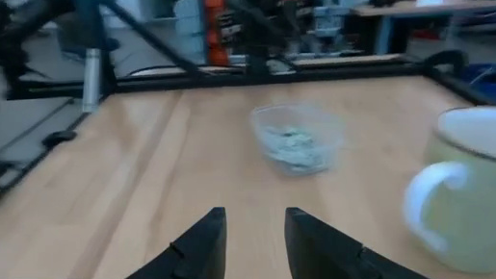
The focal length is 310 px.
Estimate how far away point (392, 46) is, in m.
2.402
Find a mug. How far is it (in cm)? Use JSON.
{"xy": [467, 194], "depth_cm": 22.7}
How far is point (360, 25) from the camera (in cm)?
227.8
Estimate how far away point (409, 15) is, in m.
2.036
